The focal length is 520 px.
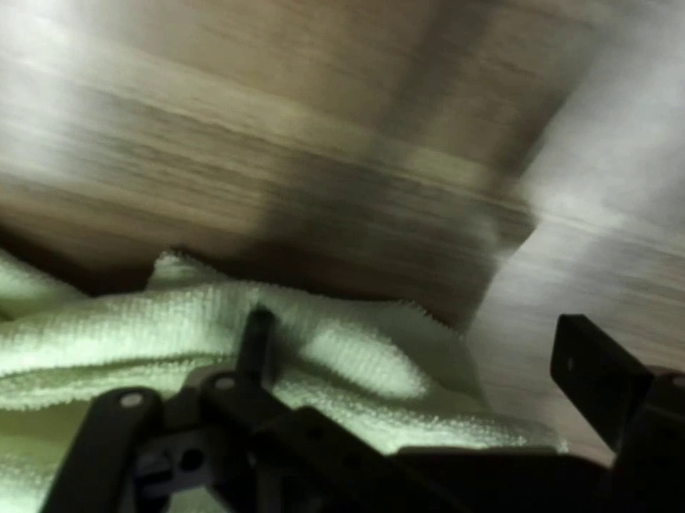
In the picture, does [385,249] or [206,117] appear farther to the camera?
[385,249]

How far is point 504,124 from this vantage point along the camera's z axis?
0.137 meters

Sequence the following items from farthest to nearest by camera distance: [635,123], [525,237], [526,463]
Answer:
1. [525,237]
2. [635,123]
3. [526,463]

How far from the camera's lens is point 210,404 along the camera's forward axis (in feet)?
0.354

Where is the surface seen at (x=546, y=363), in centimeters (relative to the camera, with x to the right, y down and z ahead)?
(7.9, 4.1, 20.7)

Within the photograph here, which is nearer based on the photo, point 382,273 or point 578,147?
point 578,147

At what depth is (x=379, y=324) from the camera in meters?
0.172

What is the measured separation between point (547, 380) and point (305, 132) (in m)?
0.147

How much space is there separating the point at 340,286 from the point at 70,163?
0.291 ft

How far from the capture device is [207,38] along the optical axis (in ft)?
0.391

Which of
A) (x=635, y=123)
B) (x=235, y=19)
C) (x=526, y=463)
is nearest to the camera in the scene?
(x=526, y=463)

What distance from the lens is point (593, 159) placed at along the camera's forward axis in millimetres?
146

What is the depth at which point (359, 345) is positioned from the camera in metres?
0.161

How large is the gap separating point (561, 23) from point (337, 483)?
0.359 ft

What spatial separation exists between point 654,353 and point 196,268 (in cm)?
17.3

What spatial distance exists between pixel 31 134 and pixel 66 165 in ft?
0.037

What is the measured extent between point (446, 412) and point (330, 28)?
0.386 ft

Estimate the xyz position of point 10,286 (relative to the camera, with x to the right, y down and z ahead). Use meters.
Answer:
(-0.101, 0.009, 0.155)

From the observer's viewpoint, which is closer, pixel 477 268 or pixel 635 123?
pixel 635 123

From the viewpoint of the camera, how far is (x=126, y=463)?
8.9 cm

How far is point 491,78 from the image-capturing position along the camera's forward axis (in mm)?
129

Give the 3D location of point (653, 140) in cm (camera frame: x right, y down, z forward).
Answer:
(8.2, -3.1, 14.3)

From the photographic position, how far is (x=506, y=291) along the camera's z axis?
179 mm
